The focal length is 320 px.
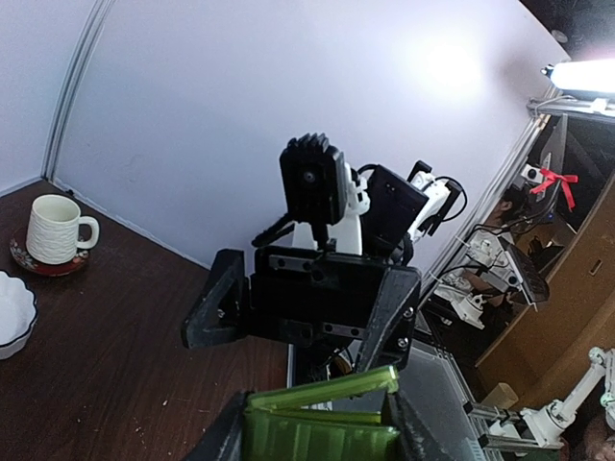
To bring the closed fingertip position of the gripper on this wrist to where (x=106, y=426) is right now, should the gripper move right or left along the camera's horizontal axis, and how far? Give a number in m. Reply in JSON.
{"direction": "left", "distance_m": 0.256}

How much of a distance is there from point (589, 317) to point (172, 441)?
110.24 inches

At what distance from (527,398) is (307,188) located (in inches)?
111.58

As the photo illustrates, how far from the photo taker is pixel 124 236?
620mm

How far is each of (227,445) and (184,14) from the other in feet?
2.511

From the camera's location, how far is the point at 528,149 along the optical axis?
0.654 metres

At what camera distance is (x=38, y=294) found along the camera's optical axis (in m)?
0.372

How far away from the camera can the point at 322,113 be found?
64.3cm

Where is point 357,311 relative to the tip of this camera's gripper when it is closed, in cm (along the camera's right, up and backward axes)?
(2.7, 0.5, -11.9)

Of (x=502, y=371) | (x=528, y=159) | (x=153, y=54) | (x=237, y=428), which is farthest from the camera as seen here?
(x=502, y=371)

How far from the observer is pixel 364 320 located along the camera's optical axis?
21.1 cm

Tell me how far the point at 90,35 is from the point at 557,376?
10.315ft

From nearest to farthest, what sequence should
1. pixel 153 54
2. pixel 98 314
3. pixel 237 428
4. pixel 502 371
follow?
pixel 237 428
pixel 98 314
pixel 153 54
pixel 502 371

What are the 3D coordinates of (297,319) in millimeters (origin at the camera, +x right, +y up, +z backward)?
(-13, -56, -226)

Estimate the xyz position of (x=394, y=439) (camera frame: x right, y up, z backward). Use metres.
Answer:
(0.019, -0.048, -0.067)

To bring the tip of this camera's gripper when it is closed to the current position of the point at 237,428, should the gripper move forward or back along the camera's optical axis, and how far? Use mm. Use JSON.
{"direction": "back", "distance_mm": 21}

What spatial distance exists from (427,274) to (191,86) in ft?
2.344

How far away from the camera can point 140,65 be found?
580mm

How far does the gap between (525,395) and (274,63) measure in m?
2.846

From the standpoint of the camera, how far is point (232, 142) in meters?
0.660

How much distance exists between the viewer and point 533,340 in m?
2.315

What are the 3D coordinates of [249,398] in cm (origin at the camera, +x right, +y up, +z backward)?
(-1.7, -4.1, -7.5)

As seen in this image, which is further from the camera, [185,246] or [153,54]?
[185,246]

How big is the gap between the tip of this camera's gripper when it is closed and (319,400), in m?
0.023

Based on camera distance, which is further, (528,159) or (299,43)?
(528,159)

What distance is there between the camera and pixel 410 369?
2.518ft

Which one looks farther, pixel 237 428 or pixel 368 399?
pixel 368 399
